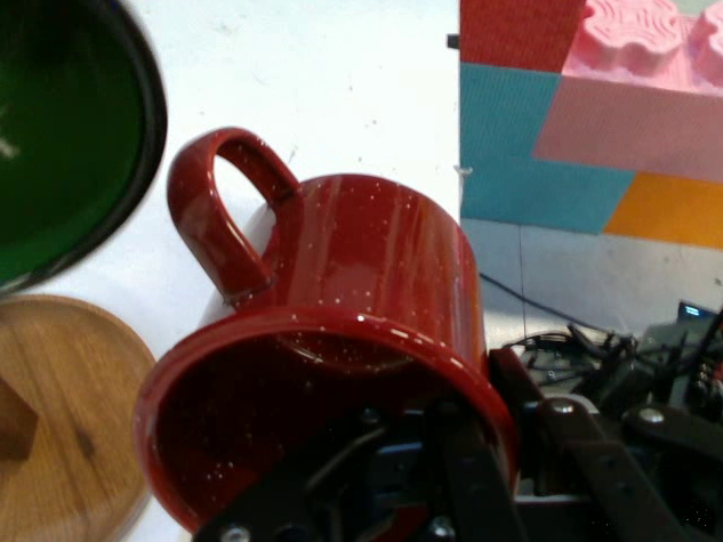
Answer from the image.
Prompt: From the camera's point of view, how much farther is the spot at pixel 682,271 than the red mug near 362,293 in metres? Number only.
Response: 0.960

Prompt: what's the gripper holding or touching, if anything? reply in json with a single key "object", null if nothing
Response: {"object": "red mug"}

Prompt: How much farther from the camera is the spot at pixel 676,367 than the spot at pixel 307,276 in metres? Number only.
Response: 0.517

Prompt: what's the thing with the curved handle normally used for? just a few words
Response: drinking hot drinks

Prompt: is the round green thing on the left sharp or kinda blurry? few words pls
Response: a bit blurry

